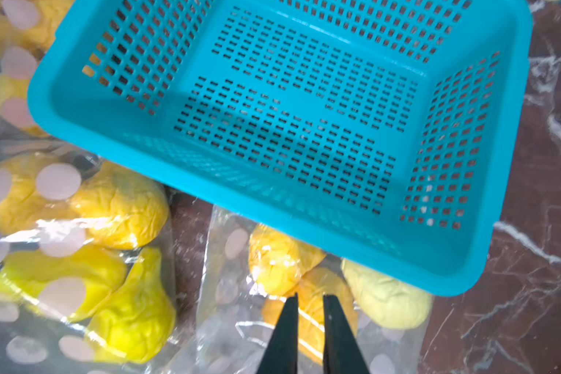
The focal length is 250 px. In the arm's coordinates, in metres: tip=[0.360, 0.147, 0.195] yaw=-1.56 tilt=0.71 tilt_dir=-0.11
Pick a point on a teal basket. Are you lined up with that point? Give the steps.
Teal basket: at (307, 85)
Spot straight below the gripper: (311, 308)
Gap right in the image ~ 0.012 m
Gap up in the image ~ 0.190 m
Image right, in the arm's axes = (cos(yaw), sin(yaw)) = (cos(-1.56), sin(-1.56)) = (0.011, -1.000)
Image up, in the arm's axes = (-sin(yaw), cos(yaw)) = (1.000, 0.011)
Move = gap right * image right + gap up * image up = 0.012 * (0.011, -1.000) + 0.190 * (1.000, 0.011) = (0.190, -0.010) m
Goal = tip + move = (0.360, 0.147) + (0.190, -0.010) = (0.550, 0.137) m
Distance to move = sqrt(0.190**2 + (-0.010)**2) = 0.190 m
Lined up (within 0.02 m)? 0.190 >= 0.02, so no
